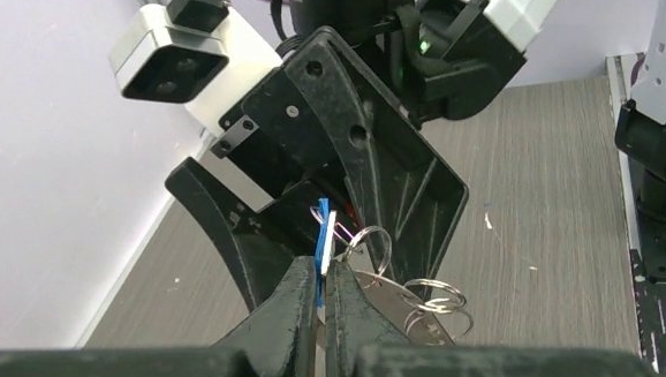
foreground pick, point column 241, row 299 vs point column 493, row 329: point column 493, row 329
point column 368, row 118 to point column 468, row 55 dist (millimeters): 133
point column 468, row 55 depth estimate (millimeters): 310
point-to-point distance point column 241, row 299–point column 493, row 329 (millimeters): 333
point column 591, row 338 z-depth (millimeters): 481
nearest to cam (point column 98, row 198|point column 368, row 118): point column 368, row 118
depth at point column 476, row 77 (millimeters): 310
